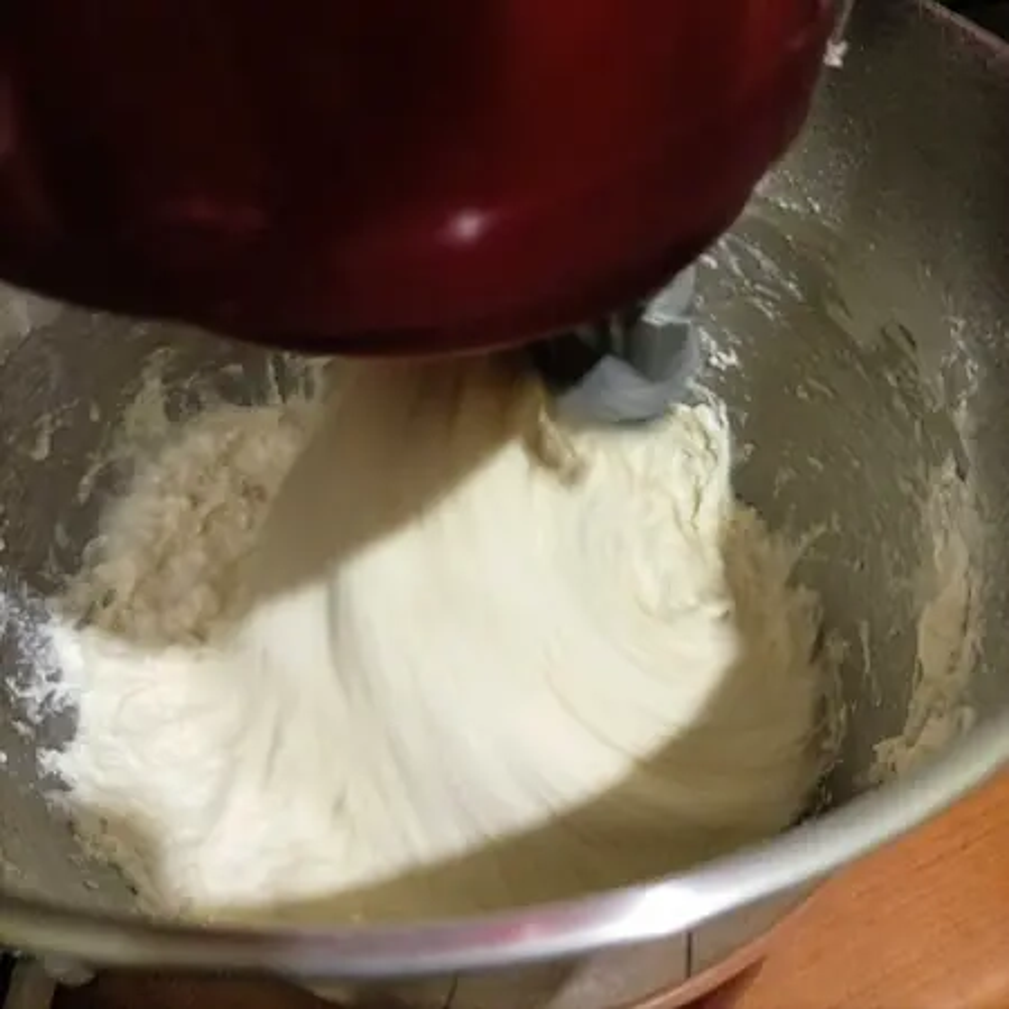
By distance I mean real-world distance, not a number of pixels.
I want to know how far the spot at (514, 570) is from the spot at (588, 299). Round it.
8 inches

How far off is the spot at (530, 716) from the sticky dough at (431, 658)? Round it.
1 inch

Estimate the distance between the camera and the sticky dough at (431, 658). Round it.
23 inches

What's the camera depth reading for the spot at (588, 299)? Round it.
16 inches

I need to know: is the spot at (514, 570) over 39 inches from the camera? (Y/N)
N

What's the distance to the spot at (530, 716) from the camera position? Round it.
23 inches

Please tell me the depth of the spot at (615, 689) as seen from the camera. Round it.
23 inches

